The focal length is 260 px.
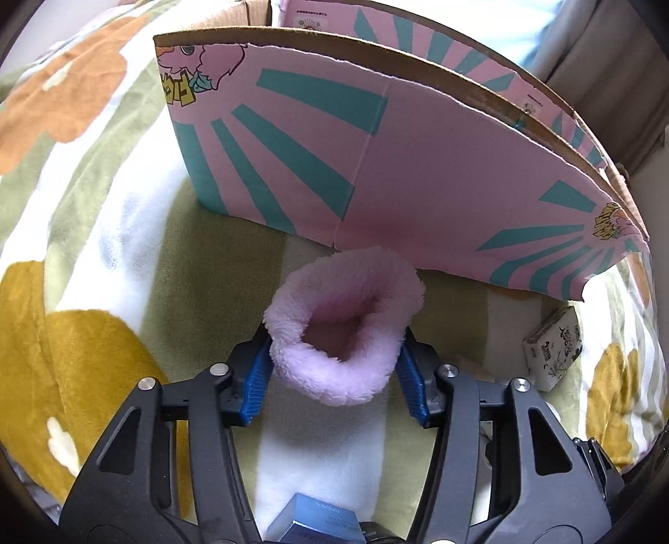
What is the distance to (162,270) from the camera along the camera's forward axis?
0.120 metres

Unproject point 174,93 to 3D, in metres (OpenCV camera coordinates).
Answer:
(-0.059, -0.059, 0.067)

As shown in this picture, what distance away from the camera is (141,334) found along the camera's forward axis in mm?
106

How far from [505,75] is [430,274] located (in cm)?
20.1

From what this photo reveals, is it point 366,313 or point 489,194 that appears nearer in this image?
point 489,194

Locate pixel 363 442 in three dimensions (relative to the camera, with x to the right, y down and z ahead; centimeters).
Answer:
(1.6, 10.1, 11.2)

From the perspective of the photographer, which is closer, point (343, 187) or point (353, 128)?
point (353, 128)

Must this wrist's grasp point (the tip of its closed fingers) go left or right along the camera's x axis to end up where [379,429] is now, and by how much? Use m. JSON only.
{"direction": "right", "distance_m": 0.025}

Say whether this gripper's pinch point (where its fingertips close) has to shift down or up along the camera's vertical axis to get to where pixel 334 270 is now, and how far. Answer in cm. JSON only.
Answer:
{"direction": "up", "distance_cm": 2.9}

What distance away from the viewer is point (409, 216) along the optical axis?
11.1 cm

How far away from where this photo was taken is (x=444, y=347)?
0.140m

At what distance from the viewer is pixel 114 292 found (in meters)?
0.109

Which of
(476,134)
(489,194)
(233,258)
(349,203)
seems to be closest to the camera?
(476,134)

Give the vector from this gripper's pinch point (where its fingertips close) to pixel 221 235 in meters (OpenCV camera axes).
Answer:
(-0.062, -0.046, 0.002)

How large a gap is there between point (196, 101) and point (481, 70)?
23.0cm

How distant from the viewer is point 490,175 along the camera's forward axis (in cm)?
8.0

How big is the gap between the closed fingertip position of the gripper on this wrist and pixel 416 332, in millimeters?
50

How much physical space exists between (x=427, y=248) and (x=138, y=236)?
0.554ft

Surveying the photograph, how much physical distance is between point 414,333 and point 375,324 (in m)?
0.054

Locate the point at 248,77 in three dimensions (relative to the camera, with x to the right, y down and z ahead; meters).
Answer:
(-0.026, -0.055, 0.062)

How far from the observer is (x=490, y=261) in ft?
0.436

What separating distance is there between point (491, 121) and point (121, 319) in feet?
0.623

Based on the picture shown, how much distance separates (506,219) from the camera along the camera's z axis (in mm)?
100

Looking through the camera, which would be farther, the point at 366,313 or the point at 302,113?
the point at 366,313

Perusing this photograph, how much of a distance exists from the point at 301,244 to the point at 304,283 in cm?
4.3

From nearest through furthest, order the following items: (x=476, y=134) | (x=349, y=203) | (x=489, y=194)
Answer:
(x=476, y=134) → (x=489, y=194) → (x=349, y=203)

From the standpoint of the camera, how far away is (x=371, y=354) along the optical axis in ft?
0.296
